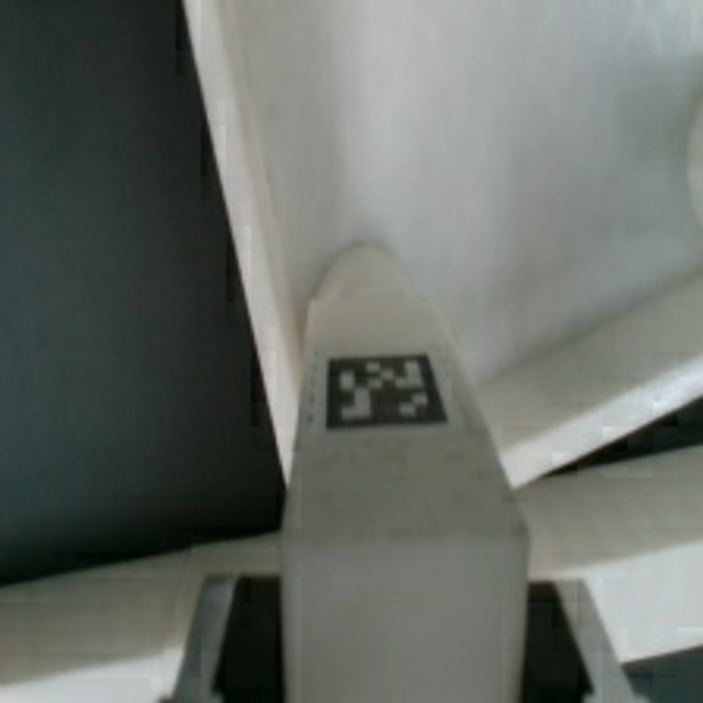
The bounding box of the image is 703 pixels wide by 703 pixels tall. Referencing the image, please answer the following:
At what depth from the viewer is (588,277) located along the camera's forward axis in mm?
152

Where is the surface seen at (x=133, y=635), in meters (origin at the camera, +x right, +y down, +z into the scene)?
(-0.066, 0.048, 0.146)

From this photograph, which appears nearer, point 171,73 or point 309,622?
point 309,622

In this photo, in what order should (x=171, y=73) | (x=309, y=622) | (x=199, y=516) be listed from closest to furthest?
1. (x=309, y=622)
2. (x=171, y=73)
3. (x=199, y=516)

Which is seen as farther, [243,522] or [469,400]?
[243,522]

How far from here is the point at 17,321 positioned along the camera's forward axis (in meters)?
0.147

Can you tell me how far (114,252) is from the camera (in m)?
0.144

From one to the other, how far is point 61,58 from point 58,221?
0.084 ft

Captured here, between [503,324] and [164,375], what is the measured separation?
10.4 cm

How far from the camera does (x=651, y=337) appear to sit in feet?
0.470

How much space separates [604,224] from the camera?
149 mm

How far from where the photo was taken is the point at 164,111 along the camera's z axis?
5.43 inches

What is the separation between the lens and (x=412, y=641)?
63 mm

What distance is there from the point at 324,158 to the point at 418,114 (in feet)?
0.090

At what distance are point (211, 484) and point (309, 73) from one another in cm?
7.9

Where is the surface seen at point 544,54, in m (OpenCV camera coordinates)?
(0.053, -0.046, 0.139)

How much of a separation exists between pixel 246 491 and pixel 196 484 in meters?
0.016

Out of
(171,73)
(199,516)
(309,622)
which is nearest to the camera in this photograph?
(309,622)

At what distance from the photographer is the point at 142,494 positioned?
6.26 inches

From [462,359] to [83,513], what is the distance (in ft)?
0.406

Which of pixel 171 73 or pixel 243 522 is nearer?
pixel 171 73

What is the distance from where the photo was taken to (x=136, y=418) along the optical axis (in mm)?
154

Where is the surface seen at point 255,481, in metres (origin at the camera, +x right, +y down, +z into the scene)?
(-0.033, 0.025, 0.161)
